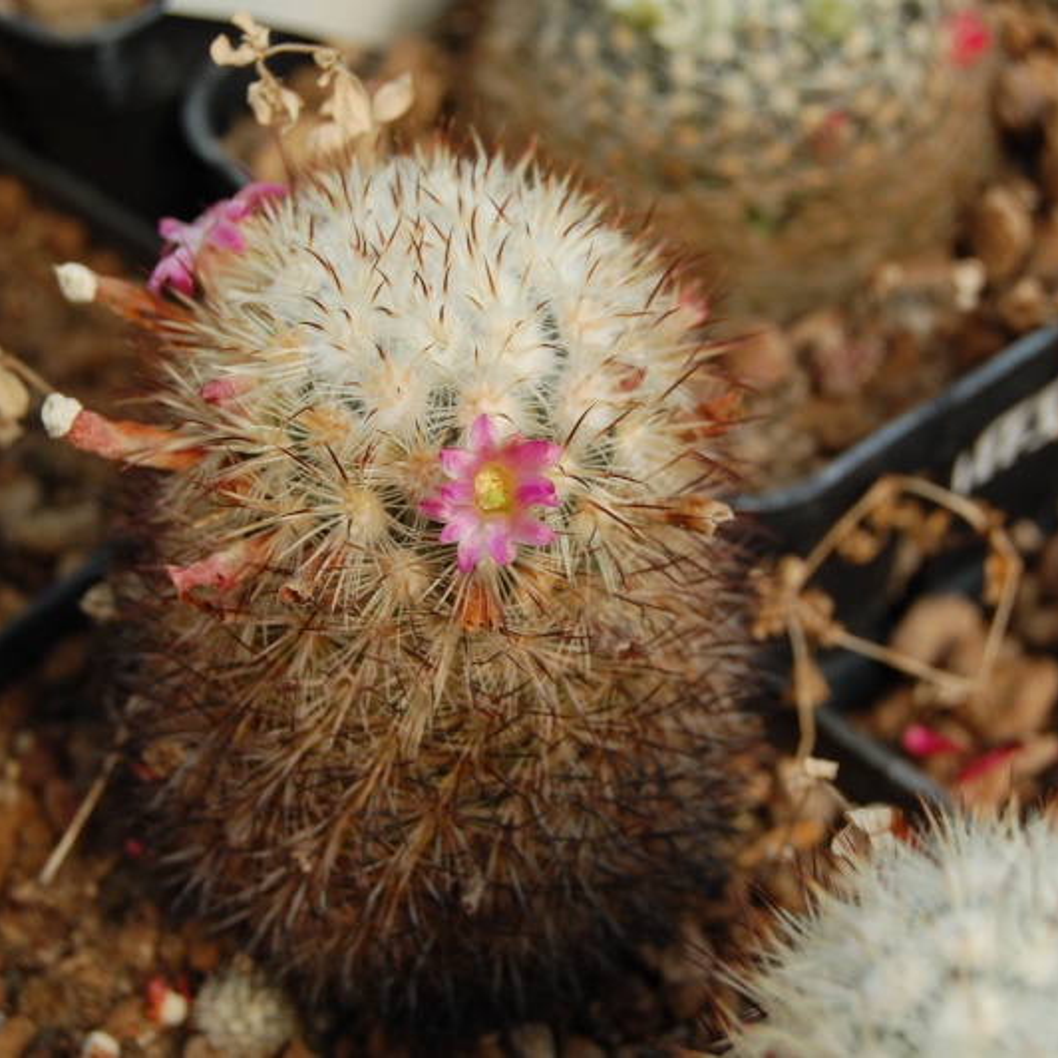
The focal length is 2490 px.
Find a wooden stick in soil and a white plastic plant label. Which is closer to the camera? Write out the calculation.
Wooden stick in soil: pixel (78, 822), depth ~ 23.7 cm
White plastic plant label: pixel (1051, 414), depth ~ 28.1 cm
Depths: 23.7 < 28.1
Closer: wooden stick in soil
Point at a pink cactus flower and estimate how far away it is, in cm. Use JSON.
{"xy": [494, 496], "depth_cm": 18.4}
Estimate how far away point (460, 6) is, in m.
0.315
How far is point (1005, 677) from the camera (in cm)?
27.4
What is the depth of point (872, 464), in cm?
26.1
